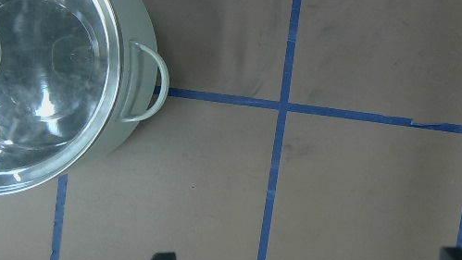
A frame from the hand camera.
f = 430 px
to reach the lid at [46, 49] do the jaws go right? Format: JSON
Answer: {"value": false}
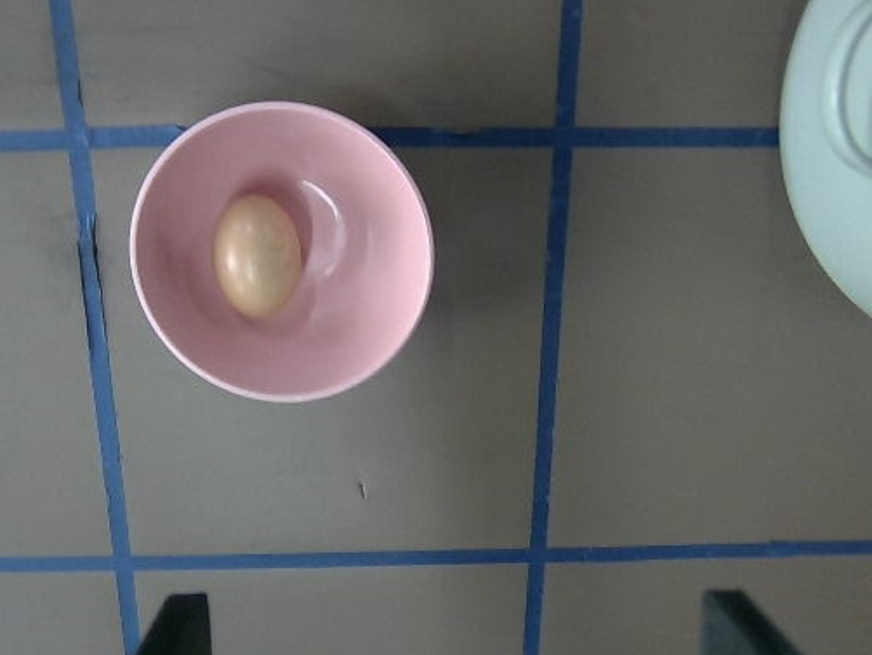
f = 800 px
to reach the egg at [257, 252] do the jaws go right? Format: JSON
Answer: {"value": false}
